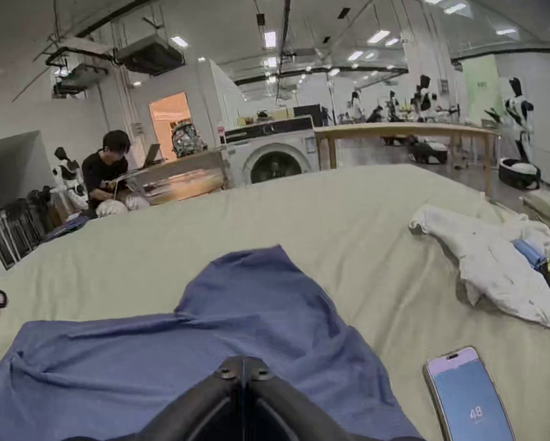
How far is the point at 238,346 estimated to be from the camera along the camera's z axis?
0.874ft

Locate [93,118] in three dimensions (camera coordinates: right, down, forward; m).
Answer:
(-4.706, -2.975, 4.836)

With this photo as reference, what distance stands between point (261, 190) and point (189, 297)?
61.5cm

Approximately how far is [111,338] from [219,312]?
0.188 m

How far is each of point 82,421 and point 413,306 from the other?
0.445 m

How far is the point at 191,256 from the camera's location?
50.9 centimetres

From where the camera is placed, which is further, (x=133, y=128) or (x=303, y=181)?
(x=133, y=128)

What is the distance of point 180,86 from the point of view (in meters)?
5.612

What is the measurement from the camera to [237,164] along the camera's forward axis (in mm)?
1580

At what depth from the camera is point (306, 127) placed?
150.0cm

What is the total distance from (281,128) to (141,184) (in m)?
1.173

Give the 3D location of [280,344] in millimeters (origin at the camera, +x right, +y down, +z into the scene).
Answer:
(10, 146, 259)

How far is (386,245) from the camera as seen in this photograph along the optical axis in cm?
42.0

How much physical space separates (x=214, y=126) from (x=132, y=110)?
241.1 cm

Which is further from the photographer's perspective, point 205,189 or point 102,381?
point 205,189

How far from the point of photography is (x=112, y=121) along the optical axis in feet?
16.752

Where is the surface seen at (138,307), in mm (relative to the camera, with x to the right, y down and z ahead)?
(-242, 151, 358)

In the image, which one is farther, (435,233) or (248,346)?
(435,233)

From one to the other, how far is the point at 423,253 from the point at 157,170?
1772 mm

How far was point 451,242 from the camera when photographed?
347 mm

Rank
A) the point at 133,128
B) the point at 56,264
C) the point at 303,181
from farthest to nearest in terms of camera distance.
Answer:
the point at 133,128 > the point at 303,181 > the point at 56,264

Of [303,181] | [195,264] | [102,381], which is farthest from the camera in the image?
[303,181]

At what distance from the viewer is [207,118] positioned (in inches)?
237.16
